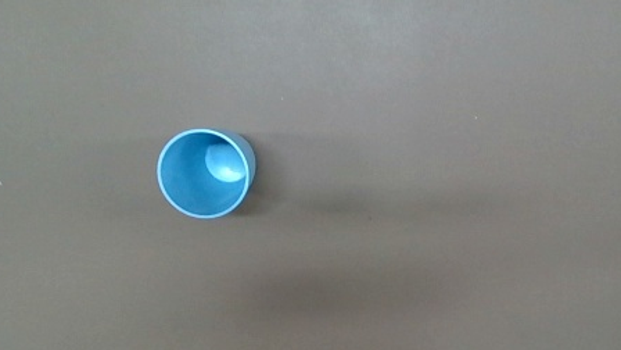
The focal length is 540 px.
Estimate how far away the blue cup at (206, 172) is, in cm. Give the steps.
Real size ≈ 8.9 cm
Edges: (206, 129), (206, 218)
Apparent size = 218 − 129 = 89 px
Depth = focal length × real size ÷ apparent size = 540 × 8.9 ÷ 89 = 54.0 cm
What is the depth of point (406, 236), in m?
0.592
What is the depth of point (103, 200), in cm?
57.0
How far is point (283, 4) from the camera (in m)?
0.522
